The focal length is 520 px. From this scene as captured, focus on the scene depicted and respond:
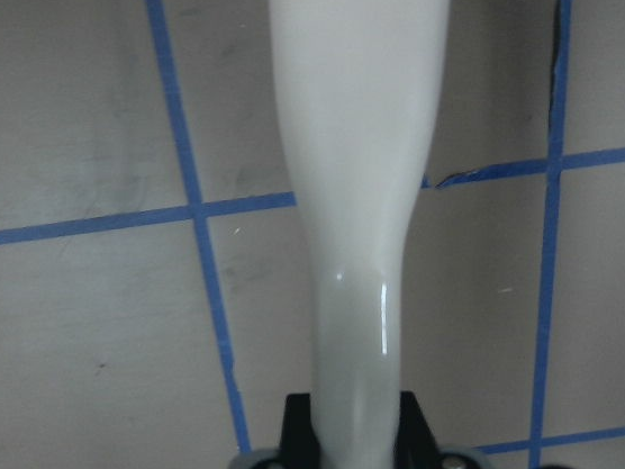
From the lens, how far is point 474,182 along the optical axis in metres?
0.344

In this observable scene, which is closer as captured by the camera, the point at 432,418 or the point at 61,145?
the point at 61,145

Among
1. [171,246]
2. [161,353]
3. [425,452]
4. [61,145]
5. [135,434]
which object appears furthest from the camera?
[135,434]

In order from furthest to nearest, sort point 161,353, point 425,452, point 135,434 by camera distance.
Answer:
point 135,434, point 161,353, point 425,452

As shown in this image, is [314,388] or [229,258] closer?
[314,388]

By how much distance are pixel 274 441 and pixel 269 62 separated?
11.42 inches

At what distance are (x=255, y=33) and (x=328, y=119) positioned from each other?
0.685ft

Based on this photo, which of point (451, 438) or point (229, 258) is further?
point (451, 438)

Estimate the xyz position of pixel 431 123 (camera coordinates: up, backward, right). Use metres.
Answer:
(0.027, -0.127, 0.029)

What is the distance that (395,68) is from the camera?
11.7 cm

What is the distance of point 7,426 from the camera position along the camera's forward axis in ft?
1.326

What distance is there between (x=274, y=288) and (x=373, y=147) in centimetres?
25.6

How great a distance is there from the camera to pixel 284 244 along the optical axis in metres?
0.356

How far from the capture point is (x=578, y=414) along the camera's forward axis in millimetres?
420

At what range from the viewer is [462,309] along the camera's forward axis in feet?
1.246

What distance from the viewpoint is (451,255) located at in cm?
36.3

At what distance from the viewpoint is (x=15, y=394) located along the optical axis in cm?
39.3

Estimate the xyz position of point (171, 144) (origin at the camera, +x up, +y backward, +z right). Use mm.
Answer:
(57, -327, -89)

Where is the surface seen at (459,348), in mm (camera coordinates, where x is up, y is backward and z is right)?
(-86, -392, 111)

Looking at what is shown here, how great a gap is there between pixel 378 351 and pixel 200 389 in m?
0.299

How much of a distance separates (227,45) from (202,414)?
0.273 m

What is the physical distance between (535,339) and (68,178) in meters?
0.350

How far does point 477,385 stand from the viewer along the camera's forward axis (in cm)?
40.6
